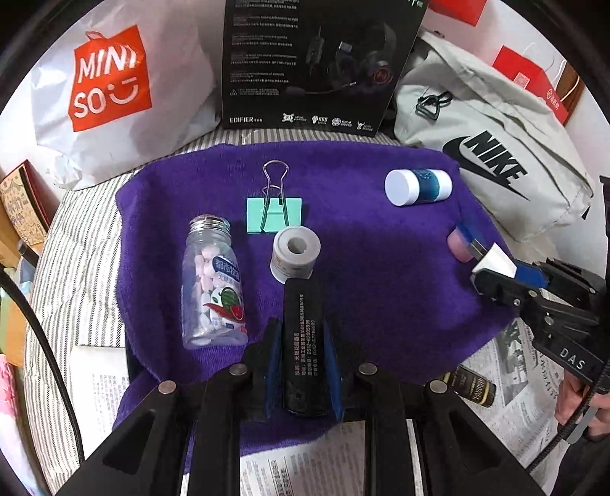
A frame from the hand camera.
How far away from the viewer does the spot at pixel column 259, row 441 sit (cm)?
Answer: 11 centimetres
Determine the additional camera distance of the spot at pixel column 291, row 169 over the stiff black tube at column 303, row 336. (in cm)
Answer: 9 centimetres
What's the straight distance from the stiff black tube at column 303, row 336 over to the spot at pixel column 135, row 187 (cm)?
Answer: 16 centimetres
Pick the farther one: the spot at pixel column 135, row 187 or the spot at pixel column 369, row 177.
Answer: the spot at pixel column 369, row 177
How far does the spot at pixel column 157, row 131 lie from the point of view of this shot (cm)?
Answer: 17 centimetres
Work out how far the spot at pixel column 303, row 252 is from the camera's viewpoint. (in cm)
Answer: 14 centimetres
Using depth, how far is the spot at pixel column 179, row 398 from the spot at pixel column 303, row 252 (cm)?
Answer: 10 centimetres
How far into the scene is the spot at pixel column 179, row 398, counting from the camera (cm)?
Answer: 6 centimetres
